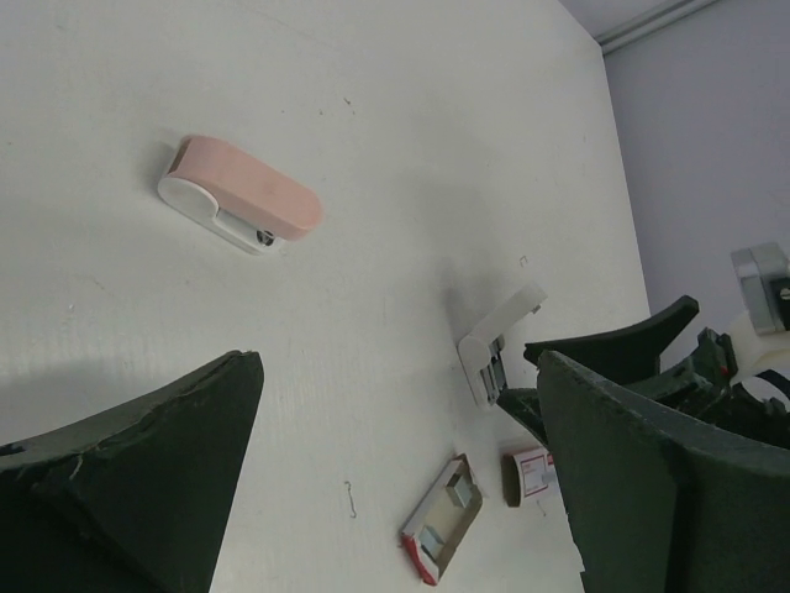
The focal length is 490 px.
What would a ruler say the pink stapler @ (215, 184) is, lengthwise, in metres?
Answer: 0.061 m
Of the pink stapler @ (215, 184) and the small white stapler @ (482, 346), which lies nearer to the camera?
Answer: the pink stapler
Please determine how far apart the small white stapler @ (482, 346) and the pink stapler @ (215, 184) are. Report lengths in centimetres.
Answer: 21.4 cm
